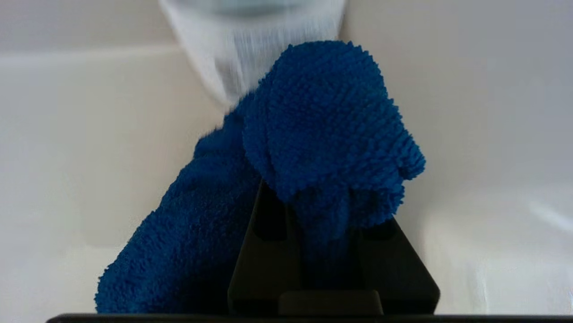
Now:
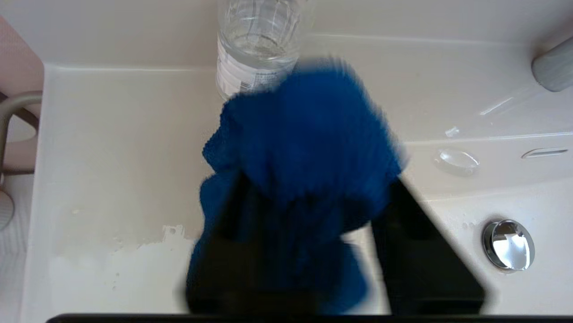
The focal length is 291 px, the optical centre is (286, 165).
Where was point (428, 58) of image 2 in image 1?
out of view
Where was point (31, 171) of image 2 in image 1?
out of view
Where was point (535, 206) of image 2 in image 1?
out of view
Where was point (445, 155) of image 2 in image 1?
out of view
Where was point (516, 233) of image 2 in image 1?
out of view
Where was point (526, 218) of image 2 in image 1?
out of view
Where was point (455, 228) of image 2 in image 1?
out of view
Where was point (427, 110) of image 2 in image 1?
out of view
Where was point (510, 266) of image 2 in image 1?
out of view
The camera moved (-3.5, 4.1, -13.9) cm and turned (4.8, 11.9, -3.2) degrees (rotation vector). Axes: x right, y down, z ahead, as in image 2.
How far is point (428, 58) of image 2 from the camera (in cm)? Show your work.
Match in image 1: out of view, so can't triangulate
Estimated depth ~ 31.6 cm
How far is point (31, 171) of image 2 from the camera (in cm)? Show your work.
Match in image 1: out of view, so can't triangulate
Estimated depth ~ 24.9 cm
